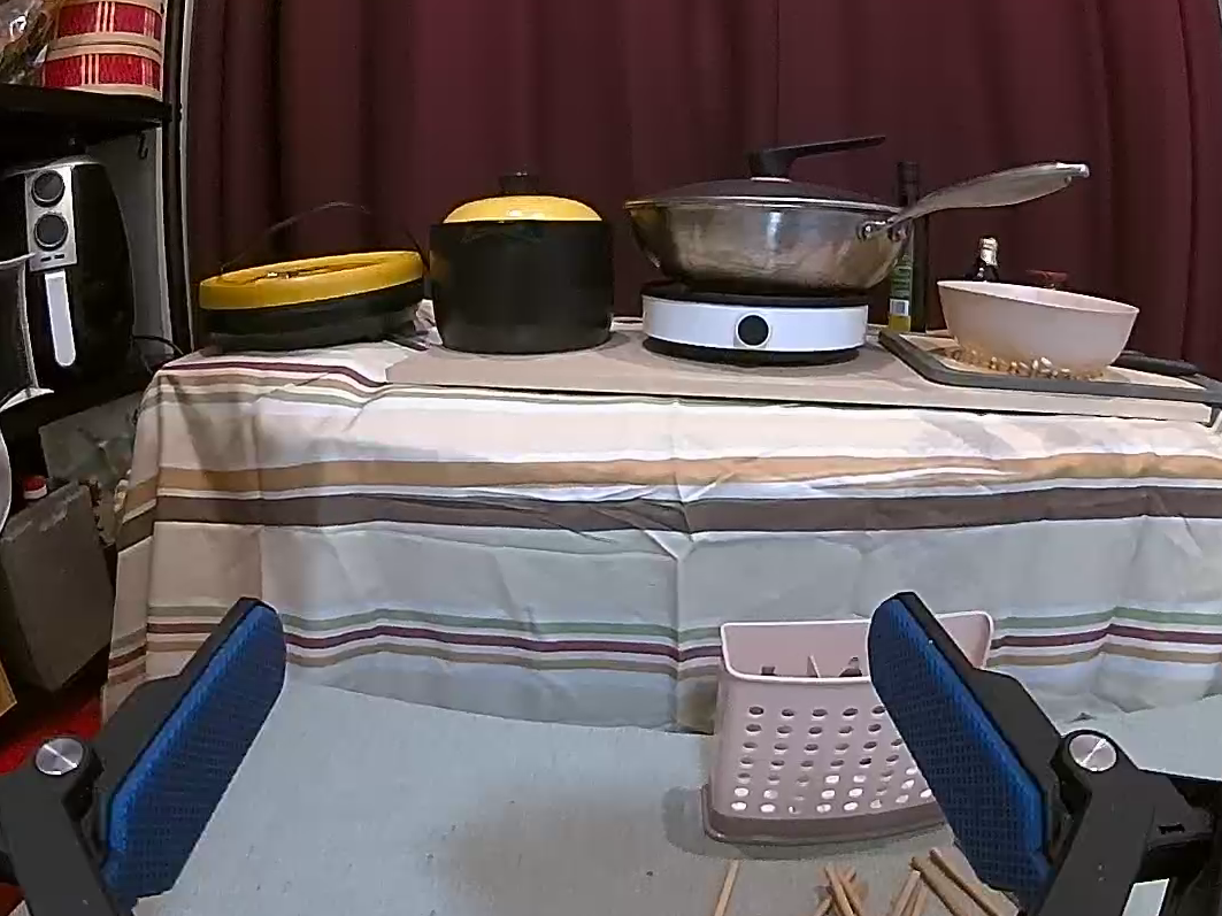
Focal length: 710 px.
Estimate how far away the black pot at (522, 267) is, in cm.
81.1
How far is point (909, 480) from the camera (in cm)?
54.5
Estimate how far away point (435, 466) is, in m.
0.629
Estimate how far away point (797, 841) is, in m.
0.399
